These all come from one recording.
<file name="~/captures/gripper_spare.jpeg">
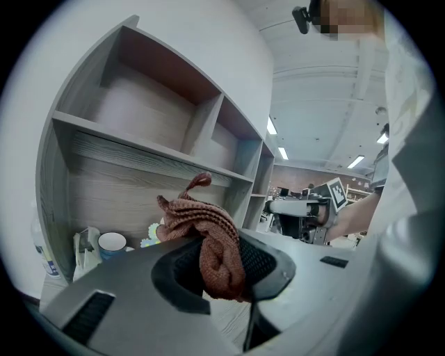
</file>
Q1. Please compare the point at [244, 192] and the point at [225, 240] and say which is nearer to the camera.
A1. That's the point at [225, 240].

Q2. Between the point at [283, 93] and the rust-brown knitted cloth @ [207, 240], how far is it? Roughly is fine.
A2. Somewhere around 255 centimeters.

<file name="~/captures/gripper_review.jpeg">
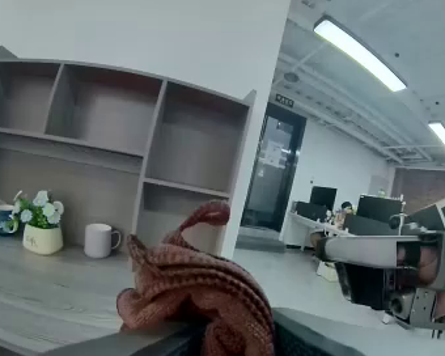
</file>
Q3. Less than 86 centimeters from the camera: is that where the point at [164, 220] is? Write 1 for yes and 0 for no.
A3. 1

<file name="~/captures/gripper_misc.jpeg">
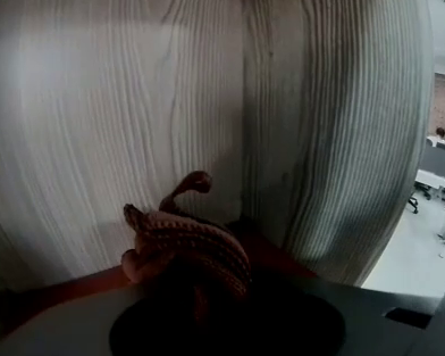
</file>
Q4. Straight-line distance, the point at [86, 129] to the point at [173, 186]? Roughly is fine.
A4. 8 centimeters or so.

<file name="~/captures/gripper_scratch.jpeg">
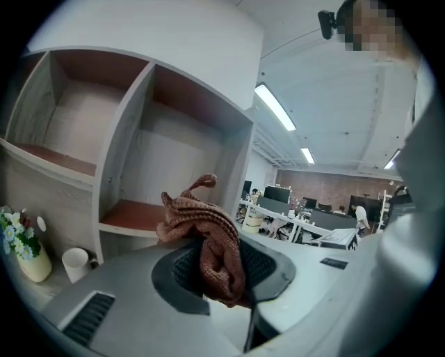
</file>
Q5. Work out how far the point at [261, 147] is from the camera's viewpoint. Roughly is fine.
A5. I'd say 397 centimeters.

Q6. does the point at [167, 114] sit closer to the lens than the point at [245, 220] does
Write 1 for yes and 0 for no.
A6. 1

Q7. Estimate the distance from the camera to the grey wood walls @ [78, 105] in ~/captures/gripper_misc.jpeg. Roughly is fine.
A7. Depth: 9 centimeters.

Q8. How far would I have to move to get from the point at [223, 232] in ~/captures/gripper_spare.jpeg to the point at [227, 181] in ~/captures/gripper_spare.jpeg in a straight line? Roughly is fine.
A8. Somewhere around 45 centimeters.

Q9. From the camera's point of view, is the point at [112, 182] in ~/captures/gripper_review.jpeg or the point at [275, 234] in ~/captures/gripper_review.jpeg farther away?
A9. The point at [275, 234] in ~/captures/gripper_review.jpeg, by depth.

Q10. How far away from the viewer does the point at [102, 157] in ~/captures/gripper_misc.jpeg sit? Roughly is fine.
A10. Maybe 11 centimeters.

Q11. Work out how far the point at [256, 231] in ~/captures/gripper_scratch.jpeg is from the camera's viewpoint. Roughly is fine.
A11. I'd say 259 centimeters.

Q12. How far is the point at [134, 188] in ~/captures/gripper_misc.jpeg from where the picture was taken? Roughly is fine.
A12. Depth: 13 centimeters.

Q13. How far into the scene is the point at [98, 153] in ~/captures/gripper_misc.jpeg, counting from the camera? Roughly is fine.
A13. That's 10 centimeters.

